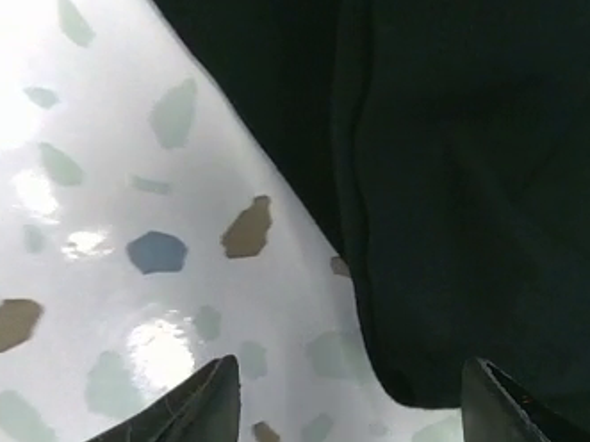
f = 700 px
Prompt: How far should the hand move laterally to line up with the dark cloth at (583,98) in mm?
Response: right 67

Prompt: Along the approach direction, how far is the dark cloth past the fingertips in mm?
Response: 89

